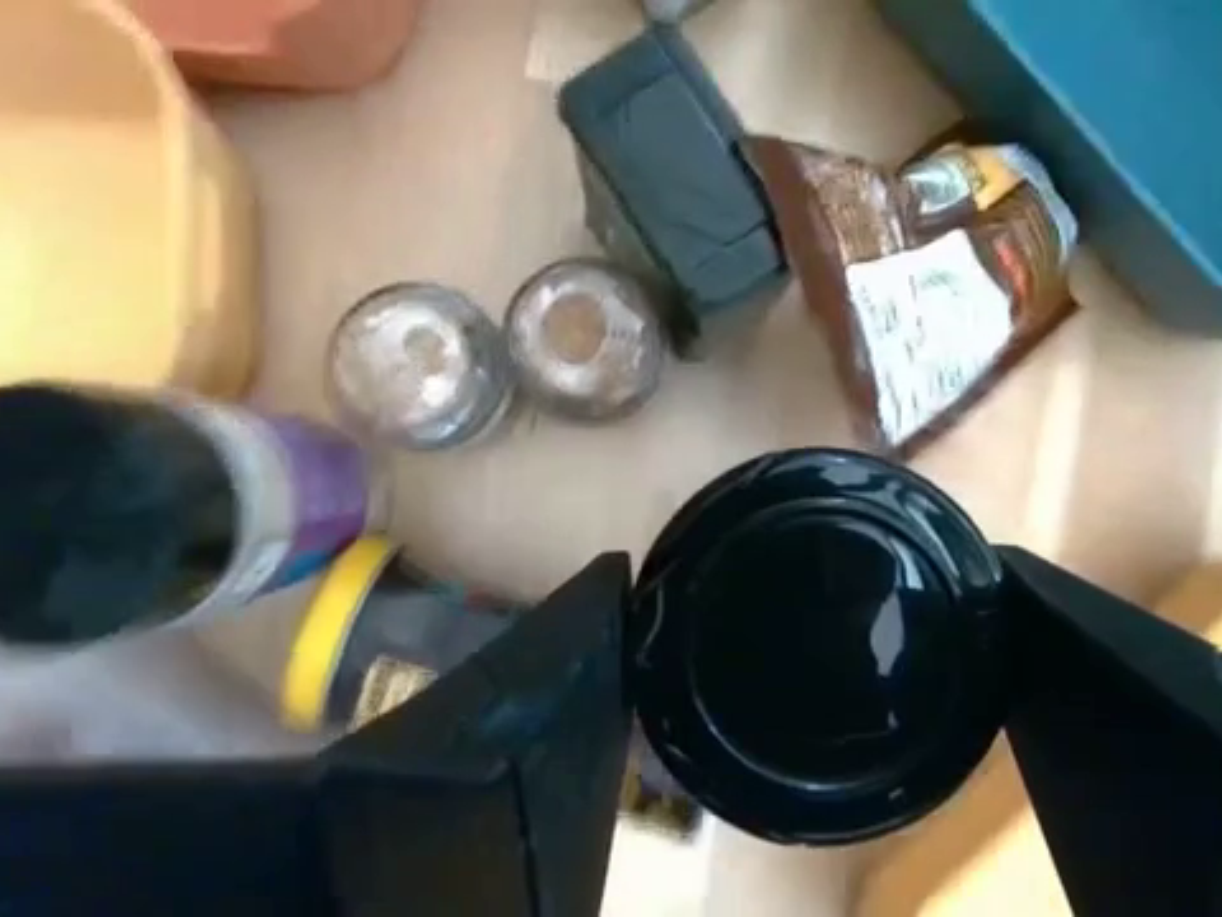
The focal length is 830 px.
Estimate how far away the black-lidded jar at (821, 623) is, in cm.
9.5
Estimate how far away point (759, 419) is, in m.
0.252
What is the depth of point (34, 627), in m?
0.132
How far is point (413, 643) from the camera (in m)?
0.197
